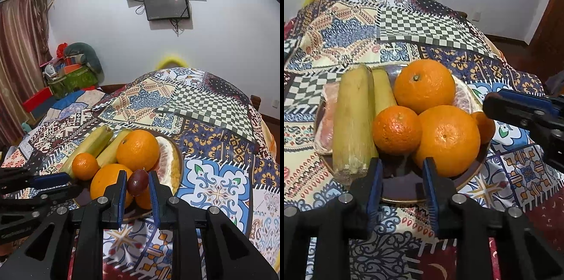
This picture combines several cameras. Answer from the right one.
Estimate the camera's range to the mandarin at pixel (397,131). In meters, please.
0.13m
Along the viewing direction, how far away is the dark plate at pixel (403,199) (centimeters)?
14cm
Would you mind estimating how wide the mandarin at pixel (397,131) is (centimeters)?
4cm
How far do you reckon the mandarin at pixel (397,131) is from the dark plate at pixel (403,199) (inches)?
2in
